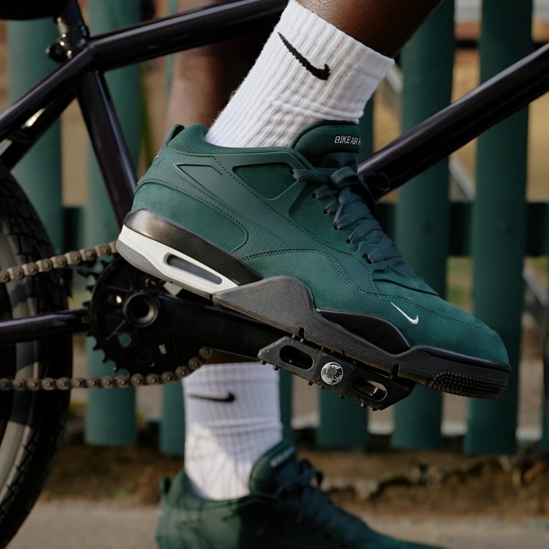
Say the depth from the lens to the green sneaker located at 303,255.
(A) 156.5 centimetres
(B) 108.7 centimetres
(B) 108.7 centimetres
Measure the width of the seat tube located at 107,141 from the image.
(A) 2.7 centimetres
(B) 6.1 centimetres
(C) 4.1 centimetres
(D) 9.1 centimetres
(A) 2.7 centimetres
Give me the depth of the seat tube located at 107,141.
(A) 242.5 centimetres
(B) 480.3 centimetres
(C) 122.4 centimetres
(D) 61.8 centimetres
(C) 122.4 centimetres
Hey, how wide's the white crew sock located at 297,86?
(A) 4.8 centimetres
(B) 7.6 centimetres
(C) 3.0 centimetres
(B) 7.6 centimetres
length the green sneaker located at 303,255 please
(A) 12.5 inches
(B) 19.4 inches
(A) 12.5 inches
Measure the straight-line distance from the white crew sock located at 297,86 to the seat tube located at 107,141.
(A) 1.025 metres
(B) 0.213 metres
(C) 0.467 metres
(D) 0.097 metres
(B) 0.213 metres
